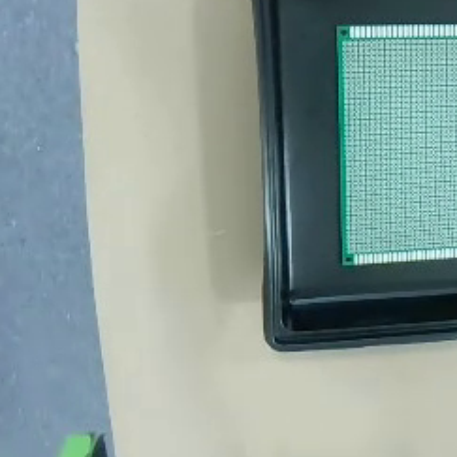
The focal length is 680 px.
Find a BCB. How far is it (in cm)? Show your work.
Pixel: (420, 145)
Opposite edges: (418, 25), (418, 260)
Apparent size = 260 − 25 = 235 px
Actual size ≈ 11.8 cm
Depth = focal length × actual size / apparent size = 680 × 11.8 / 235 = 34.1 cm
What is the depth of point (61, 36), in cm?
110.1
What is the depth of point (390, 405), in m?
0.379
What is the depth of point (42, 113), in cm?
115.0
